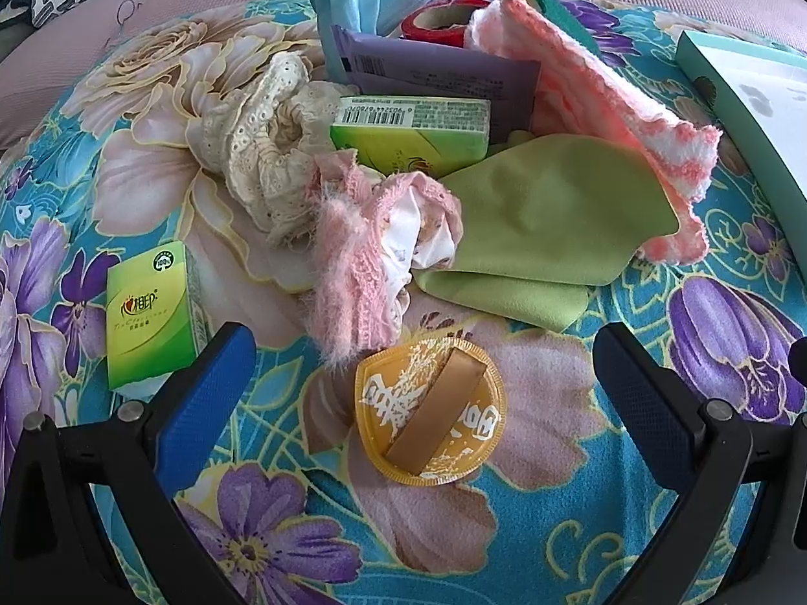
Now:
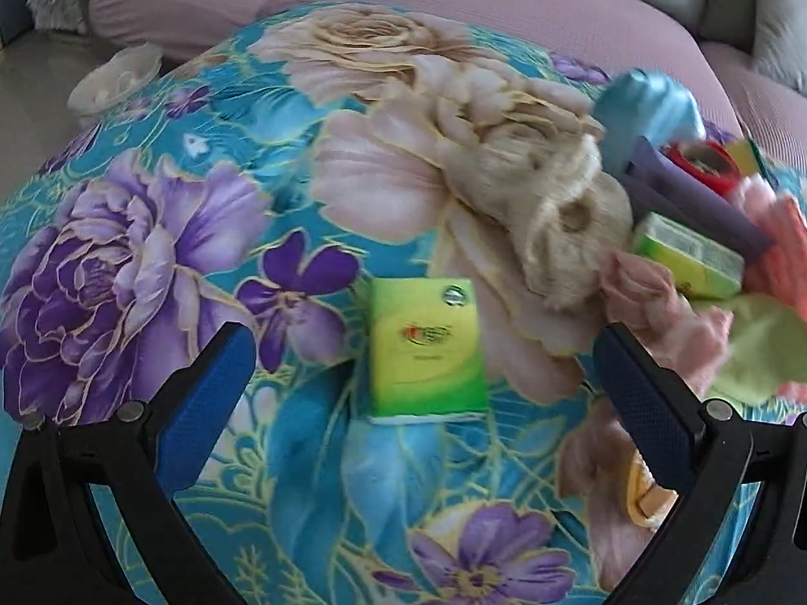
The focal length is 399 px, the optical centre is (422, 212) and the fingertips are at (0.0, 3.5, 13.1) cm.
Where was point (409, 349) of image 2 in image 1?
[126, 321]
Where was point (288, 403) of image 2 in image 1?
[83, 399]
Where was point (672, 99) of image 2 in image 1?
out of view
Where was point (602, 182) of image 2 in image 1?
[313, 92]
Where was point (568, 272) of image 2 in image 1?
[276, 198]
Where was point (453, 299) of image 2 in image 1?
[162, 264]
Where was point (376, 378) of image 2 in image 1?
[109, 355]
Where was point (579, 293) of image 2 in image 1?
[295, 216]
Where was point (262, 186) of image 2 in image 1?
[66, 225]
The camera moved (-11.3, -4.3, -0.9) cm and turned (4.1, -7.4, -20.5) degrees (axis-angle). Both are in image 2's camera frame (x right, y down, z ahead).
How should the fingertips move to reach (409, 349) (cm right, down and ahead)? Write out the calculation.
Same point in image 1: (126, 321)
Lens distortion: too large to triangulate
Depth ≈ 15.3 cm
Right of the camera ≈ -0.5 cm
Down from the camera ≈ 5.5 cm
From the fingertips = (right, down, depth) - fingertips = (-0.5, 5.5, 15.3) - (0.0, 3.5, 13.1) = (-0.5, 2.0, 2.2) cm
Would the fingertips close on that exact spot? no
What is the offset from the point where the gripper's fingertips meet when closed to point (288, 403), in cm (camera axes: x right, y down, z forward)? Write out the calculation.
Same point in image 1: (83, 399)
Lens distortion: too large to triangulate
Depth ≈ 15.0 cm
Right of the camera ≈ -5.7 cm
Down from the camera ≈ 8.2 cm
From the fingertips = (right, down, depth) - fingertips = (-5.7, 8.2, 15.0) - (0.0, 3.5, 13.1) = (-5.7, 4.7, 1.9) cm
Would the fingertips close on that exact spot? no
